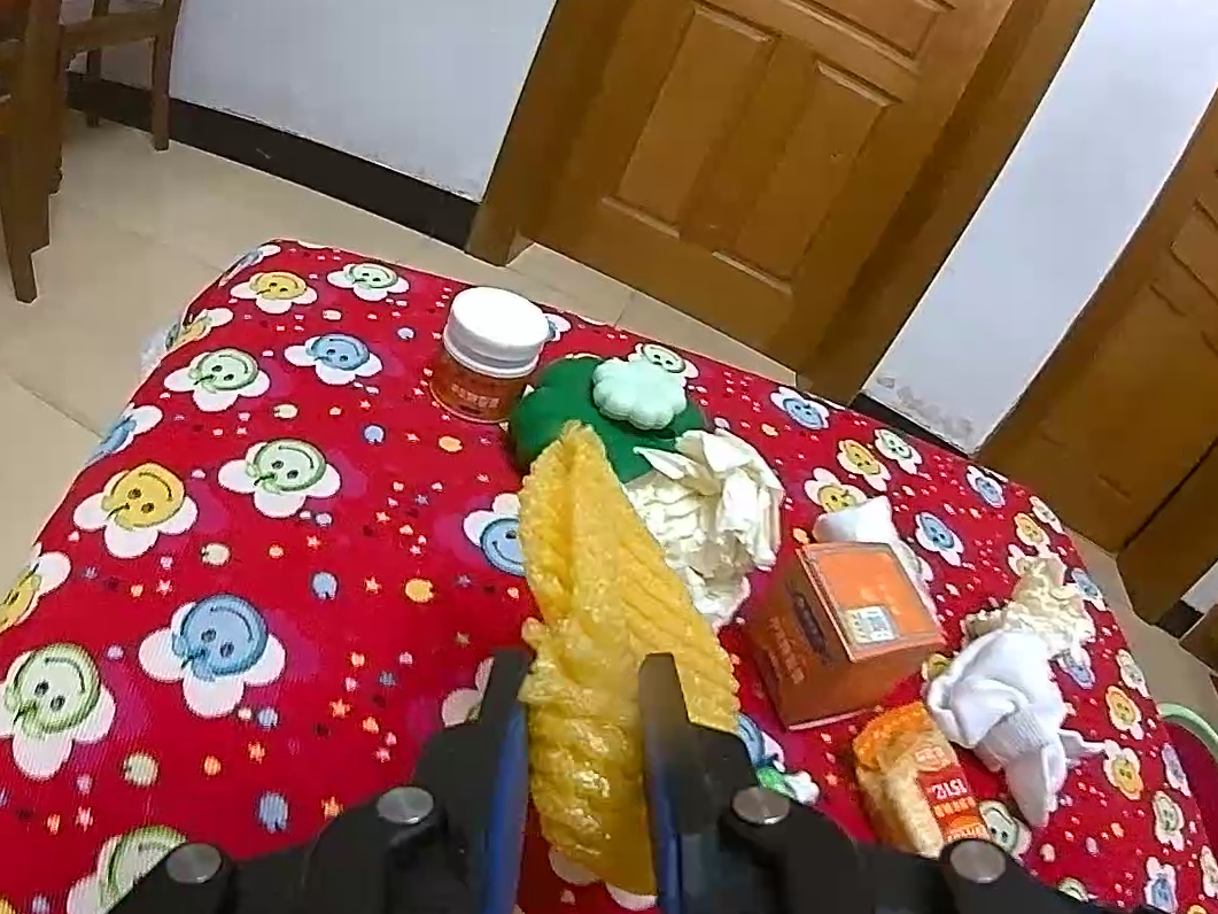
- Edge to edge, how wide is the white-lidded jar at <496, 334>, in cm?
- Approximately 3.8 cm
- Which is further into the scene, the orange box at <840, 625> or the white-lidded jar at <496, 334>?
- The white-lidded jar
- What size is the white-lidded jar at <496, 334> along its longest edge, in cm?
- Approximately 5.4 cm
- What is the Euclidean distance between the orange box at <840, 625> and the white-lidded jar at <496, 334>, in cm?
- Approximately 16.2 cm
